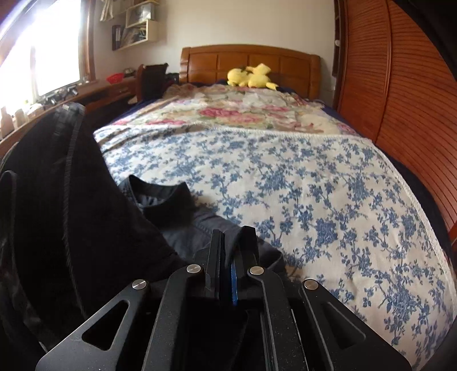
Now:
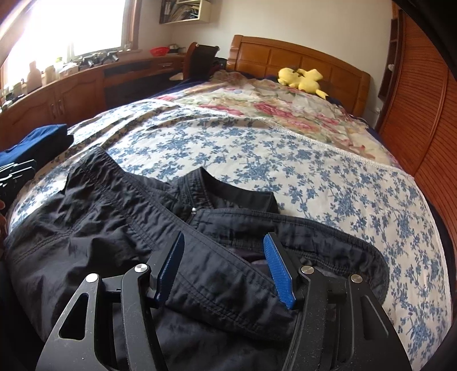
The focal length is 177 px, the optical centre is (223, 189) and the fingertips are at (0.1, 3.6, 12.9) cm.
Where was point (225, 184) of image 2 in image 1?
[152, 185]
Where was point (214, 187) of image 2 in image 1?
[141, 188]
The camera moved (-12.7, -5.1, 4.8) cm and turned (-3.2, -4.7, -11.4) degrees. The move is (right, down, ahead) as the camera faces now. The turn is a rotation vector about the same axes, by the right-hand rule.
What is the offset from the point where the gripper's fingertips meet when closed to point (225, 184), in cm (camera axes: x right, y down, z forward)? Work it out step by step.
Match in image 1: (152, 185)
Lens distortion: too large to triangulate
Depth by eye ≈ 33.6 cm
Right of the camera = (x - centre x) × depth / focal length = (225 - 223) × 33.6 / 177 = 0.4 cm
Down from the camera = (y - centre y) × depth / focal length = (184 - 189) × 33.6 / 177 = -0.9 cm
From the fingertips = (right, down, depth) - fingertips = (0.4, -0.9, 33.6) - (0.1, 3.6, 12.9) = (0.3, -4.5, 20.7) cm
If I closed now, would that point be between the fingertips? no
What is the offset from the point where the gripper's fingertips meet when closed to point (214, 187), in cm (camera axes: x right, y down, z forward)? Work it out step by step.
Match in image 1: (141, 188)
Lens distortion: too large to triangulate
Depth by eye ≈ 31.9 cm
Right of the camera = (x - centre x) × depth / focal length = (214 - 223) × 31.9 / 177 = -1.6 cm
Down from the camera = (y - centre y) × depth / focal length = (187 - 189) × 31.9 / 177 = -0.4 cm
From the fingertips = (right, down, depth) - fingertips = (-1.6, -0.4, 31.9) - (0.1, 3.6, 12.9) = (-1.7, -4.0, 19.0) cm
If I closed now, would that point be between the fingertips? no
